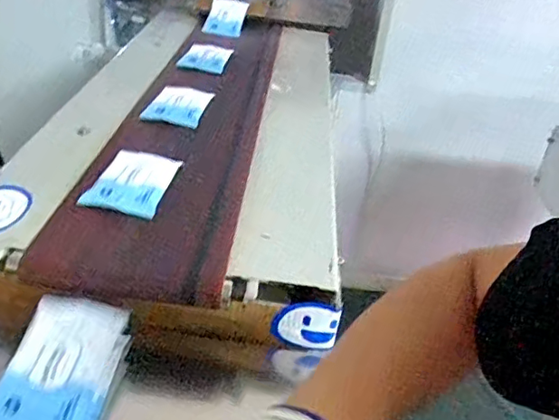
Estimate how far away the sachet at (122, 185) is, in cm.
67.8
